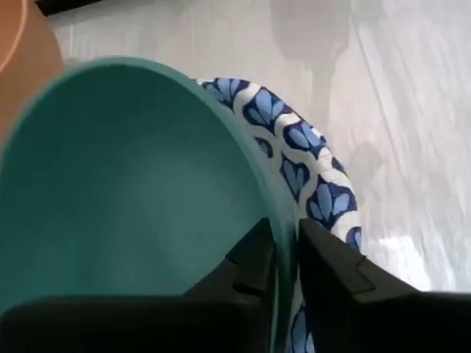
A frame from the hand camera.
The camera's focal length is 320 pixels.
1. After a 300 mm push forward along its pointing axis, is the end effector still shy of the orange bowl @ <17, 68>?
No.
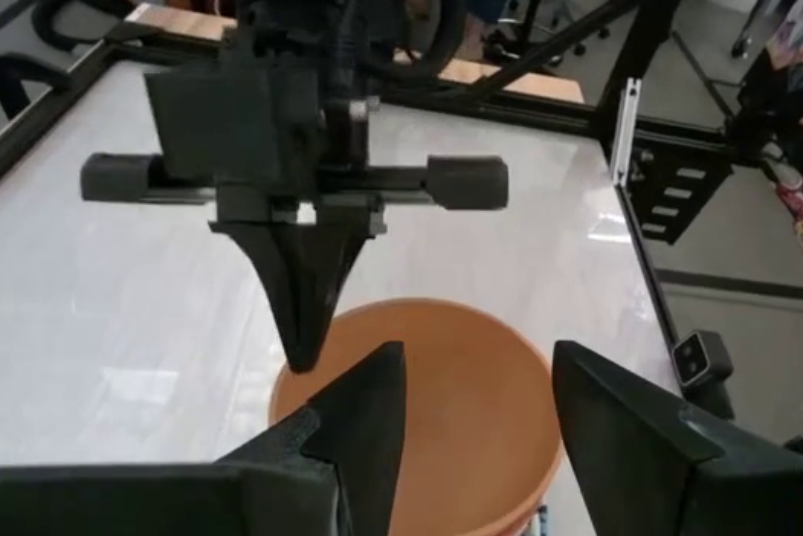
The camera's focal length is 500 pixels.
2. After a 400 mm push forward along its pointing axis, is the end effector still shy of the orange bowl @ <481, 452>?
No.
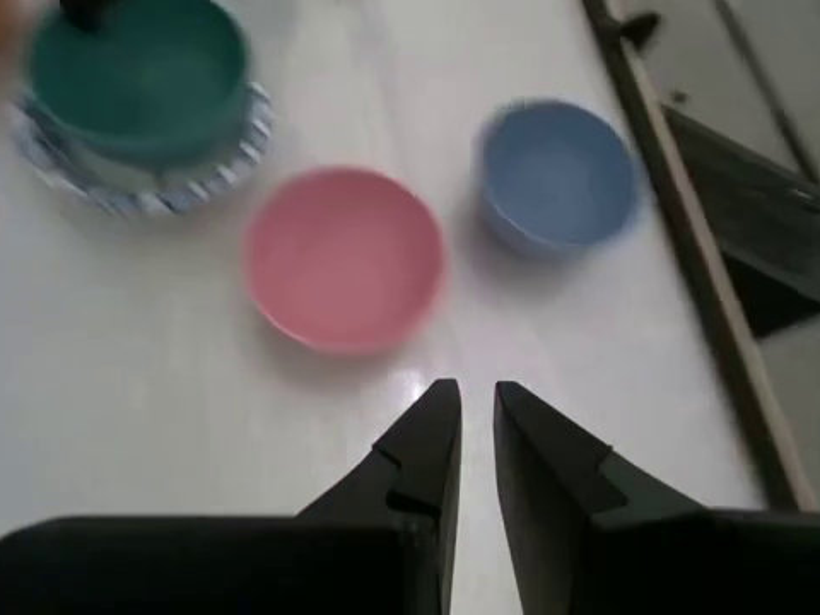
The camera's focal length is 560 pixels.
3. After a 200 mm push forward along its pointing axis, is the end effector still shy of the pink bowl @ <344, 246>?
Yes.
